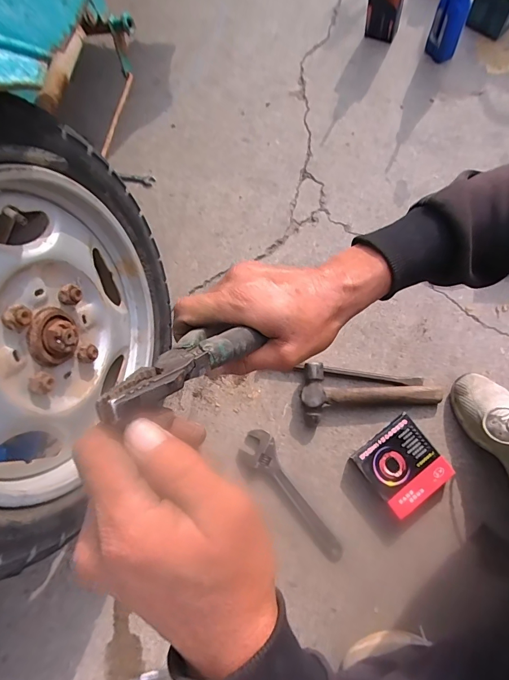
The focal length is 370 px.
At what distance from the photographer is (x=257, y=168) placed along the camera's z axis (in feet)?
2.814

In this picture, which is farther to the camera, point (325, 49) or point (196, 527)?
point (325, 49)

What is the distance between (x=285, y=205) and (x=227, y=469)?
0.552 meters

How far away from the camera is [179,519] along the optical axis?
166 mm

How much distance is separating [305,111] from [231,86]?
8.36 inches

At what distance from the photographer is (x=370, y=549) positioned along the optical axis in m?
0.582

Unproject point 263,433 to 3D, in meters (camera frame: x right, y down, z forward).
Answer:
(0.020, 0.168, 0.662)

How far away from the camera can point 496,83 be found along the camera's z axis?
33.89 inches

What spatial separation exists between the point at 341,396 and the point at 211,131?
2.329 ft

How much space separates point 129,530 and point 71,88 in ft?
3.371

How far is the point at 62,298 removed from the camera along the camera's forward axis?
0.424 m

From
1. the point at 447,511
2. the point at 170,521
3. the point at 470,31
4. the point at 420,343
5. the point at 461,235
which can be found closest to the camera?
the point at 170,521

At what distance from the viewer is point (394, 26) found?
2.971 ft

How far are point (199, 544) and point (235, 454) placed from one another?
512mm

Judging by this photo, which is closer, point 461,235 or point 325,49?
point 461,235

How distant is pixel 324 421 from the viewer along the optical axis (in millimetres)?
660

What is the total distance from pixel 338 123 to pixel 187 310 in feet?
2.649

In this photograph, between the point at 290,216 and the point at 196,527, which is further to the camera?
the point at 290,216

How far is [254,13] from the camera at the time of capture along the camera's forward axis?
1081 mm

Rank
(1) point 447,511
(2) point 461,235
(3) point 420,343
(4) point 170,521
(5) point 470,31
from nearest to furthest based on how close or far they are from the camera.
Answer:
(4) point 170,521
(2) point 461,235
(1) point 447,511
(3) point 420,343
(5) point 470,31

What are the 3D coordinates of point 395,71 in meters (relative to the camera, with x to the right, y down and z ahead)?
(0.346, -0.650, 0.873)

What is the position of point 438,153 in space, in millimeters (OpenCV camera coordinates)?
(418, -419, 799)

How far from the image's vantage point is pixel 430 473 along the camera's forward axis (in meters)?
0.583
